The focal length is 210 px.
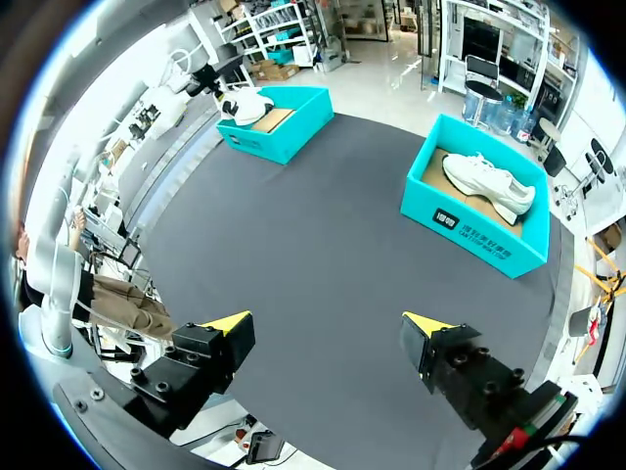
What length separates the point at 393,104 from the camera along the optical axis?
1.844m

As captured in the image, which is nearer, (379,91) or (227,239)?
(227,239)

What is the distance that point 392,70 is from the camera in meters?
2.244

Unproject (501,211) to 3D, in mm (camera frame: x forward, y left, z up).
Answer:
(414, -476, 82)

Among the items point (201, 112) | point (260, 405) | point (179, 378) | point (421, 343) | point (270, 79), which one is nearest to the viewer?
point (179, 378)

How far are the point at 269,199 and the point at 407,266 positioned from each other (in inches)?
17.07

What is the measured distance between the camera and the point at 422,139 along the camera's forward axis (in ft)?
1.903

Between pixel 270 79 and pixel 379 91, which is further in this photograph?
pixel 270 79

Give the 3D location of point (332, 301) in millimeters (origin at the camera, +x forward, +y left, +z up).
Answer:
(451, -8, -136)

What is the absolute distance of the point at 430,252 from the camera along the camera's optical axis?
44.4 cm

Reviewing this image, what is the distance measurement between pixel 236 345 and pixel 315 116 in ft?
2.362

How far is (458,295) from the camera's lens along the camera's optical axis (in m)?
0.392

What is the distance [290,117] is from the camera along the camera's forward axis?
0.539m

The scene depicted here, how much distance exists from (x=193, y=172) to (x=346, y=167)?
2.393ft

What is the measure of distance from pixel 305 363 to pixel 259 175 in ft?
1.926

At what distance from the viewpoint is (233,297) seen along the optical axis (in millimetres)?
502

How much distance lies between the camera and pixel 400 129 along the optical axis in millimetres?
614

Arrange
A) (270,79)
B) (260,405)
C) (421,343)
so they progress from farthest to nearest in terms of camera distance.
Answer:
(270,79)
(260,405)
(421,343)

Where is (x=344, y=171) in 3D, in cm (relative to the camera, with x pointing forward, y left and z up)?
(58.1, -4.8, 20.3)

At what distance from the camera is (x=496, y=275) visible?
38.1 centimetres

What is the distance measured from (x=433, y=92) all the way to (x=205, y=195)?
2777 mm

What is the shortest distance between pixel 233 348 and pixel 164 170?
1.411m

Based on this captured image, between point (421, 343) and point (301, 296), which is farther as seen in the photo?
point (301, 296)
